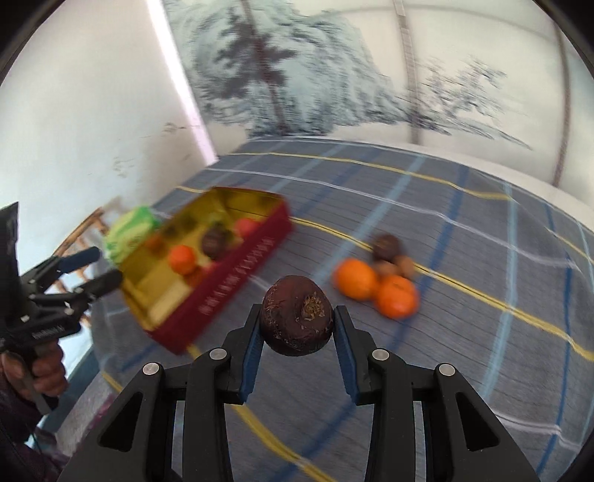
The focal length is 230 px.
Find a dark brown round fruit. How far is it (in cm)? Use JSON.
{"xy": [296, 320], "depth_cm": 10.1}
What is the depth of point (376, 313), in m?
0.201
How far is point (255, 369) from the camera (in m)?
0.083
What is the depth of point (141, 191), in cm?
91.2
